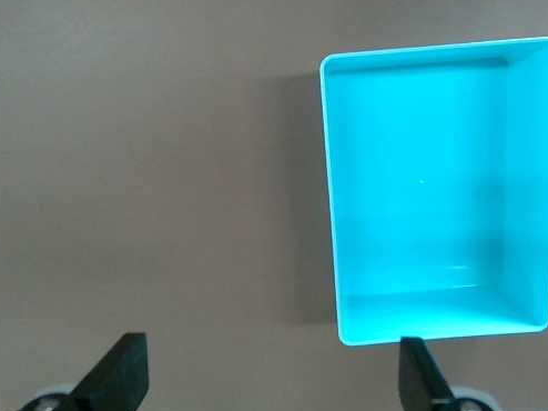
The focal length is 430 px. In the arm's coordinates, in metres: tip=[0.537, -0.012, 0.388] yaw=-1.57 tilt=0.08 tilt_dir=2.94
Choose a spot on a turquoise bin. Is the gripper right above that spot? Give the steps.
Turquoise bin: at (547, 186)
Where the gripper would land: (299, 173)
Gap right in the image ≈ 0.273 m
Gap up in the image ≈ -0.004 m
Image right, in the arm's axes = (cos(yaw), sin(yaw)) = (cos(-1.57), sin(-1.57)) = (0.001, -1.000)
Image up, in the arm's axes = (-sin(yaw), cos(yaw)) = (1.000, 0.001)
Move = gap right * image right + gap up * image up = 0.273 * (0.001, -1.000) + (-0.004) * (1.000, 0.001) = (-0.004, -0.273) m
Target = tip + move = (0.537, -0.012) + (-0.004, -0.273) = (0.533, -0.285) m
Distance to move = sqrt((-0.004)^2 + (-0.273)^2) = 0.273 m
Lined up (within 0.02 m)? 0.273 >= 0.02, so no
